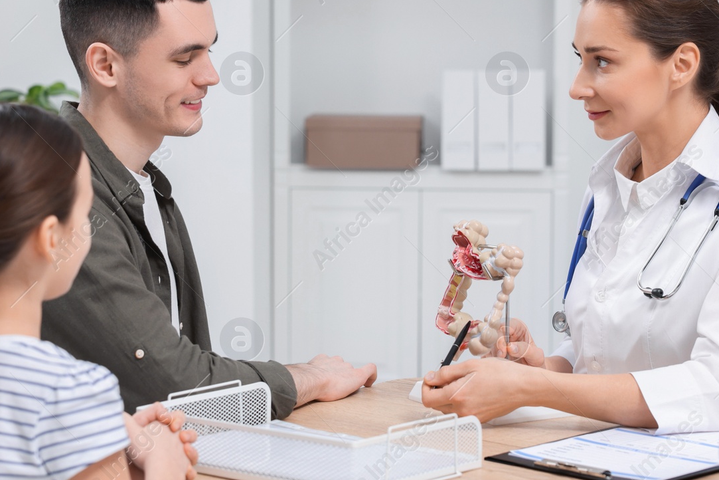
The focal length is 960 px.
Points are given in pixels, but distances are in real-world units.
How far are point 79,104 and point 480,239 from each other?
0.80 meters

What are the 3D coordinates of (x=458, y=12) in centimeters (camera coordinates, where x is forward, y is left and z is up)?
(364, -38, 87)

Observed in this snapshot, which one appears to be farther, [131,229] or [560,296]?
[560,296]

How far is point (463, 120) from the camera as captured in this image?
11.1 ft

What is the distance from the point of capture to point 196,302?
1869 millimetres

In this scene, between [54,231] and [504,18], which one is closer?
[54,231]

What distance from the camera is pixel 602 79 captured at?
172cm

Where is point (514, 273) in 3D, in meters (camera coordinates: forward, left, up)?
(1.48, -0.24, -0.05)

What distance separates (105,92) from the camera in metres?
1.73

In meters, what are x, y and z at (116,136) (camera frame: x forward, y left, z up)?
(1.74, 0.44, 0.19)

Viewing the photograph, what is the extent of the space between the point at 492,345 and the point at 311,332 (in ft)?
7.16

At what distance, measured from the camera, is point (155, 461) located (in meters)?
1.14

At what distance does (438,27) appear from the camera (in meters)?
3.67

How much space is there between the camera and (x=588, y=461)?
1.23 meters

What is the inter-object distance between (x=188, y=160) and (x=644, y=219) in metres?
1.93

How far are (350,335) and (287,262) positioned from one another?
363 millimetres

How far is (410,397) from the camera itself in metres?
1.61

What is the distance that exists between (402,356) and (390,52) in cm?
117

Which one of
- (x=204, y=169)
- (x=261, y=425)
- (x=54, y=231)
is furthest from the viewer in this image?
(x=204, y=169)

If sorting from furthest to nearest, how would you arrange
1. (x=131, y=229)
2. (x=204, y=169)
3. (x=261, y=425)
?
(x=204, y=169) > (x=131, y=229) > (x=261, y=425)

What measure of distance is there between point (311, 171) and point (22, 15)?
3.74ft

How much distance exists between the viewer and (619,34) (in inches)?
66.6
